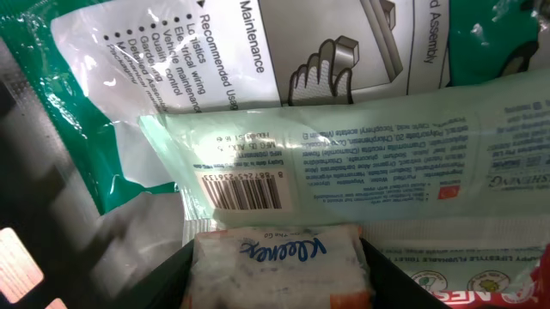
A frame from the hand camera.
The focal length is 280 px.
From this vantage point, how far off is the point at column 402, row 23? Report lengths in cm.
7.2 centimeters, roughly.

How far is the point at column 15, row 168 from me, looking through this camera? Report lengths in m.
Estimated at 0.102 meters.

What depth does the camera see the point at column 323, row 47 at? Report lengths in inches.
Around 2.9 inches.

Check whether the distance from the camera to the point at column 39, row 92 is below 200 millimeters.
Yes

